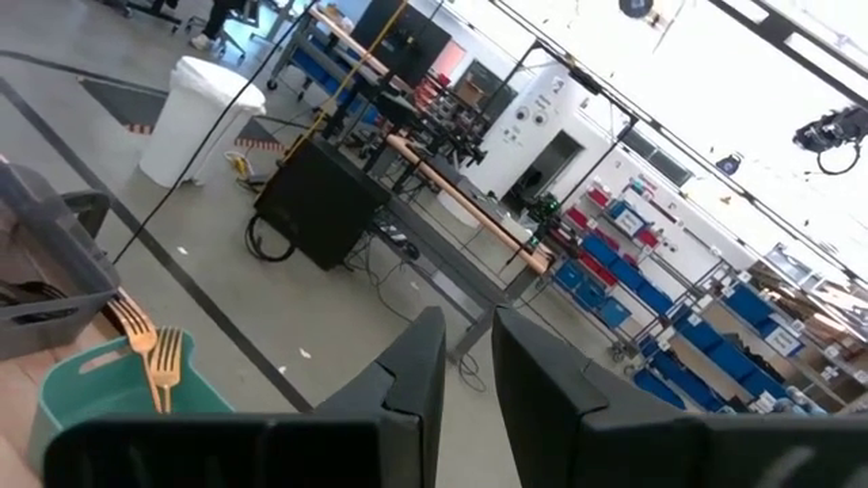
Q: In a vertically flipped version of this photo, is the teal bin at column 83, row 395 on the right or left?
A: Left.
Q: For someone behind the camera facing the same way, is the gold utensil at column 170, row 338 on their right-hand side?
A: No.
